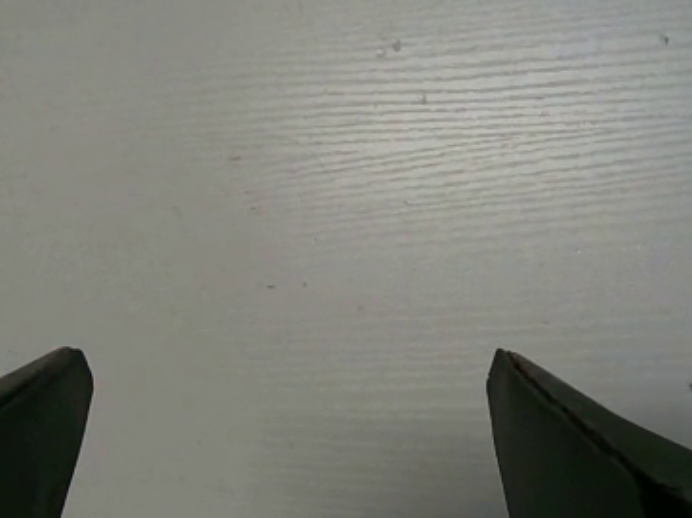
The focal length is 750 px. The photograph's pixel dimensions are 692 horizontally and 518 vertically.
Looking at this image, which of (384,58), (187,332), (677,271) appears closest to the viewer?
(677,271)

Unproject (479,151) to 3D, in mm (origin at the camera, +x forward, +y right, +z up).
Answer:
(268, 47, 38)

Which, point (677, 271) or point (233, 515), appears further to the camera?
point (233, 515)

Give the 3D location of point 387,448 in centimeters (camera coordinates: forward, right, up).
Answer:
(27.7, 1.5, -7.1)

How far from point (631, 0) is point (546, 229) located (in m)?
0.081

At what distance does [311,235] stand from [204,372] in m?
0.071

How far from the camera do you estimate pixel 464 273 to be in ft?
0.884

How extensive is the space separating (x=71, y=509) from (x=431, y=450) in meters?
0.163

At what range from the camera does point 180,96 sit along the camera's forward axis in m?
0.304

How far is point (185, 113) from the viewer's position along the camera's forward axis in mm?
303

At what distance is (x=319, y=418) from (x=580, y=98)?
14.9 centimetres

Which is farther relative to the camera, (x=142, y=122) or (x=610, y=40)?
(x=142, y=122)

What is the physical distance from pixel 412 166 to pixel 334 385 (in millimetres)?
87

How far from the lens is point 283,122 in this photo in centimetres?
29.0

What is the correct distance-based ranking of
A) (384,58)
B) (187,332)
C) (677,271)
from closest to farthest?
1. (677,271)
2. (384,58)
3. (187,332)

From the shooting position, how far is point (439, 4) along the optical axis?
0.896 ft

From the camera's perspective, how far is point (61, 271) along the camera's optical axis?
320mm

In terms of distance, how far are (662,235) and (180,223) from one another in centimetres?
18.0

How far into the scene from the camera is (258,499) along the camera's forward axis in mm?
292

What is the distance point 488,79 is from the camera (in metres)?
0.268

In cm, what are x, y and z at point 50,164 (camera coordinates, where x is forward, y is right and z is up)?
(32.2, -12.9, 4.1)

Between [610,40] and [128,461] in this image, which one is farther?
[128,461]

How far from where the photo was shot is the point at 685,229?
24.8 centimetres
